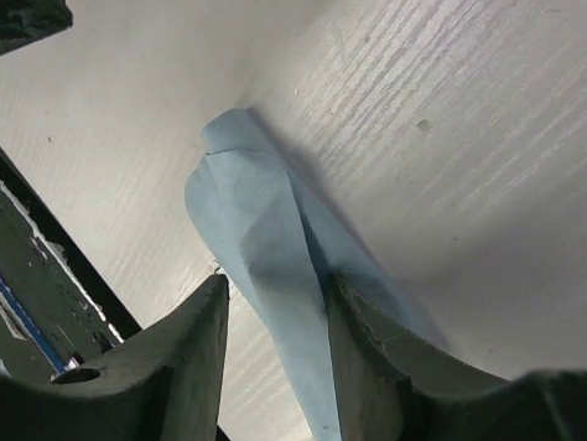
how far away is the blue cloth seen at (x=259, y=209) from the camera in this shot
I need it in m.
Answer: 0.152 m.
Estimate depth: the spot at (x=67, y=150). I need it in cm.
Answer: 20.6 cm.
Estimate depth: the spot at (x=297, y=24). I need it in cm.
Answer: 13.4 cm.
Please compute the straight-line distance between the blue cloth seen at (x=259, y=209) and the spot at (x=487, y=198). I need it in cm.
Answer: 6.7 cm.
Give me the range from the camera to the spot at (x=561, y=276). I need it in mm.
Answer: 117 mm.
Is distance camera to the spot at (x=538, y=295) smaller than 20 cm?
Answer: Yes.
